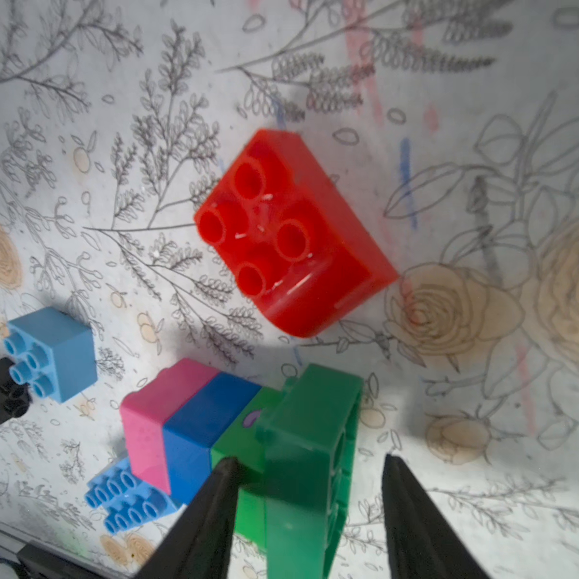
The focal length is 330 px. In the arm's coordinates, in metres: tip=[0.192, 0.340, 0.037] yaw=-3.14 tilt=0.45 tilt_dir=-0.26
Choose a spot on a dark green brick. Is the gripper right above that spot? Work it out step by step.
Dark green brick: pixel (312, 441)
Going straight down, the gripper lands at: (311, 474)
Error right in the picture ≈ 0.002 m
Error up in the picture ≈ 0.015 m
Picture right, in the arm's axes = (cos(yaw), sin(yaw)) = (cos(-3.14), sin(-3.14)) = (-1.000, -0.002)
Picture up, in the arm's axes = (-sin(yaw), cos(yaw)) = (0.002, -1.000)
Move = error right * picture right + error up * picture up = 0.002 * (-1.000, -0.002) + 0.015 * (0.002, -1.000) = (-0.002, -0.015) m
New position = tip + move = (0.192, 0.340) + (-0.002, -0.015) = (0.190, 0.325) m
Length of the move = sqrt((-0.002)^2 + (-0.015)^2) = 0.015 m
Lined up (within 0.02 m)? 0.015 < 0.02, so yes
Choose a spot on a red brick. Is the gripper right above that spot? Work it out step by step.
Red brick: pixel (286, 230)
Going straight down, the gripper lands at: (311, 474)
Error right in the picture ≈ -0.007 m
Error up in the picture ≈ 0.066 m
Picture right, in the arm's axes = (cos(yaw), sin(yaw)) = (cos(-3.14), sin(-3.14)) = (-1.000, -0.002)
Picture up, in the arm's axes = (-sin(yaw), cos(yaw)) = (0.002, -1.000)
Move = error right * picture right + error up * picture up = -0.007 * (-1.000, -0.002) + 0.066 * (0.002, -1.000) = (0.007, -0.066) m
New position = tip + move = (0.192, 0.340) + (0.007, -0.066) = (0.199, 0.274) m
Length of the move = sqrt(0.007^2 + (-0.066)^2) = 0.066 m
Lined up (within 0.02 m)? 0.066 >= 0.02, so no
